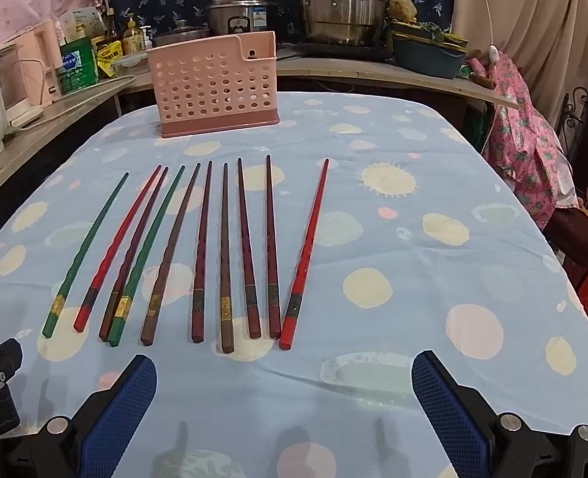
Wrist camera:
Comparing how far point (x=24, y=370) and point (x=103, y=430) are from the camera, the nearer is point (x=103, y=430).
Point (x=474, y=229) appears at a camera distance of 27 cm.
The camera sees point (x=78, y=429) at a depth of 6 cm.
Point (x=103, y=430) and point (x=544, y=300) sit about 30 cm from each other.
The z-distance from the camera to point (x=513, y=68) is 84 cm.
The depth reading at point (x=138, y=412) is 8 cm.
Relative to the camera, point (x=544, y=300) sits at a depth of 20 cm.
